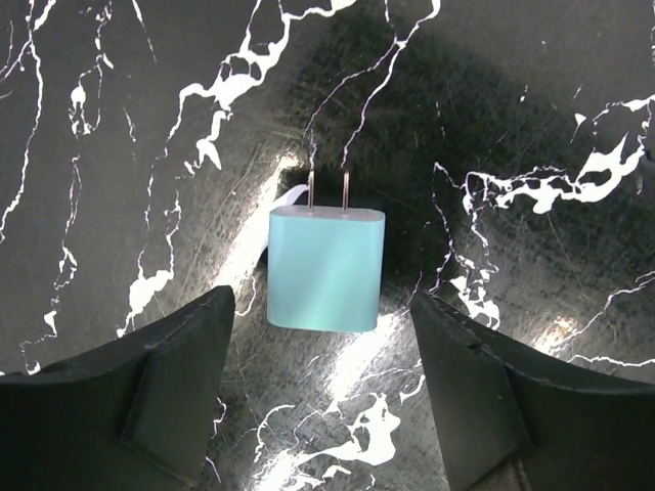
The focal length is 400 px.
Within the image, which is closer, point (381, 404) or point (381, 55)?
point (381, 55)

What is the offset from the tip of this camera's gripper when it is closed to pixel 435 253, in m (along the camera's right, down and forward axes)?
(0.045, -0.018, 0.013)

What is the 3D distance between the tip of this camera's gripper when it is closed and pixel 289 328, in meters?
0.04

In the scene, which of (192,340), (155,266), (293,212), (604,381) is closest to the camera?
(604,381)

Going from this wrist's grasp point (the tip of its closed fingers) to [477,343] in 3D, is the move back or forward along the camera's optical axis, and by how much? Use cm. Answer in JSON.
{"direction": "back", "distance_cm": 5.4}

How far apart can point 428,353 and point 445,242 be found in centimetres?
4.8

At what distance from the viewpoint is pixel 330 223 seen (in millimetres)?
136

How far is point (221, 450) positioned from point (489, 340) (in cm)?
15.8

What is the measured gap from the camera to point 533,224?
156 millimetres

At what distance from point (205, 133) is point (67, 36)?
6.6 centimetres

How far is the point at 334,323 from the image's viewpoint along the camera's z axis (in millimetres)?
146

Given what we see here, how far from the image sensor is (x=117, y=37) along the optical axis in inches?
6.06

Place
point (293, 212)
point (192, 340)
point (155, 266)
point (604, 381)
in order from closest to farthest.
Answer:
point (604, 381) < point (192, 340) < point (293, 212) < point (155, 266)

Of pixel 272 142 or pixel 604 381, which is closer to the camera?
pixel 604 381

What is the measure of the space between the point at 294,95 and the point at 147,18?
6.3 cm

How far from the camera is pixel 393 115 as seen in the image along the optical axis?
0.15 m

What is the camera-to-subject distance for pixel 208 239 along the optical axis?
6.72 inches

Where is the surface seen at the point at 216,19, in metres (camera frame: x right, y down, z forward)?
(-0.042, -0.086, 0.149)

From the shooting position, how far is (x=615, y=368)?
0.17m

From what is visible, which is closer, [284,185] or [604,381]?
[604,381]

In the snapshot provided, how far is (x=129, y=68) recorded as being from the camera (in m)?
0.16

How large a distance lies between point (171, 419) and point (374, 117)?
12.1 centimetres

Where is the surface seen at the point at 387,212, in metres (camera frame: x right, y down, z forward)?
(0.023, -0.015, 0.160)

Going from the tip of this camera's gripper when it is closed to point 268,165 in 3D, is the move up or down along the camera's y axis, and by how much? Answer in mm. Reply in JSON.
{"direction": "up", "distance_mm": 53}

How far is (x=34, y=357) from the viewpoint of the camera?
195 millimetres

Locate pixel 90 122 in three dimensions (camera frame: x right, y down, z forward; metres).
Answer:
(-0.099, -0.053, 0.163)

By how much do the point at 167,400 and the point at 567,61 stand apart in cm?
16.6
